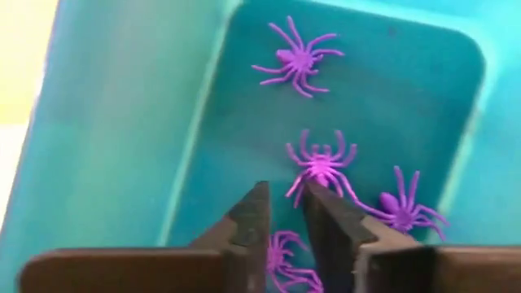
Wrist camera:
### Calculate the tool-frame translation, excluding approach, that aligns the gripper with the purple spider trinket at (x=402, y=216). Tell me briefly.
I'd say 1.7 inches to the right and 0.2 inches down.

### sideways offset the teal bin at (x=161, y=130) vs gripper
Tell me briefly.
It comes to 2.2 inches to the left.

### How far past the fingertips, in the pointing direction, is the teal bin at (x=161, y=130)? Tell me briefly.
0.4 inches forward.

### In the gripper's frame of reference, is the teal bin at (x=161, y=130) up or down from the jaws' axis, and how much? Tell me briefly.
Move 0.9 inches up.

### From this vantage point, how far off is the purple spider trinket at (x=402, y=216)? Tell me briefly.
4.0 inches, roughly.

